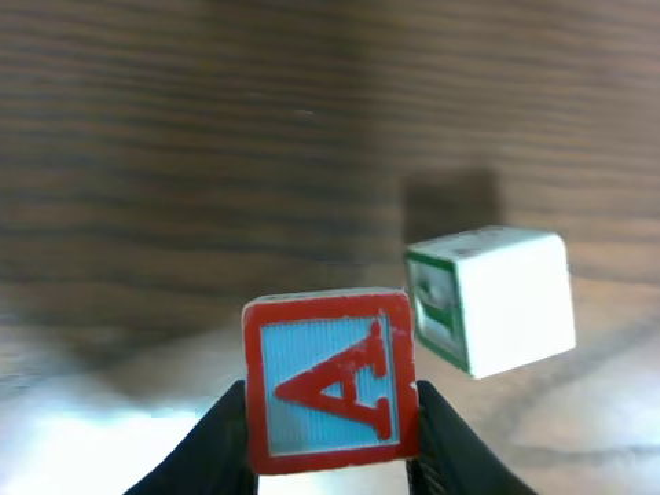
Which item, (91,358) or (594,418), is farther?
(594,418)

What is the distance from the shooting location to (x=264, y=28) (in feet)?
0.377

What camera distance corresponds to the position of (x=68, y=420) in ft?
0.363

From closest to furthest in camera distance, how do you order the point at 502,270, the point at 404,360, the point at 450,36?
the point at 404,360, the point at 502,270, the point at 450,36

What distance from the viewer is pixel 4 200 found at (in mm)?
103

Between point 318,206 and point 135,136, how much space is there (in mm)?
49

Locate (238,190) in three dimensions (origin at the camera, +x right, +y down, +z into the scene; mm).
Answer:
(-24, -15, 117)

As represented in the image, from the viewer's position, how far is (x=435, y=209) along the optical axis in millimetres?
133

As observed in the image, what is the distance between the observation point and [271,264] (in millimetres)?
121

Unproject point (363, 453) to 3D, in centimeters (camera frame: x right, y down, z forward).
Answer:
(0.6, 3.6, 7.7)

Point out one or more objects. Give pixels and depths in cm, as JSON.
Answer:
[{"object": "block", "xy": [330, 382], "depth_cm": 7.8}]

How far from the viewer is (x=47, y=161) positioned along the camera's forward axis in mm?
104

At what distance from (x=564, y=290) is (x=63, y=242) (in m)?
0.124

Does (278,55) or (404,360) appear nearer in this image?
(404,360)

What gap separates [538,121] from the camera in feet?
0.459

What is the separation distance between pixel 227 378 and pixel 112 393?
1.14 inches

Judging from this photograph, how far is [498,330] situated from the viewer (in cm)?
10.8

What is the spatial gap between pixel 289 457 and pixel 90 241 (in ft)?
0.234
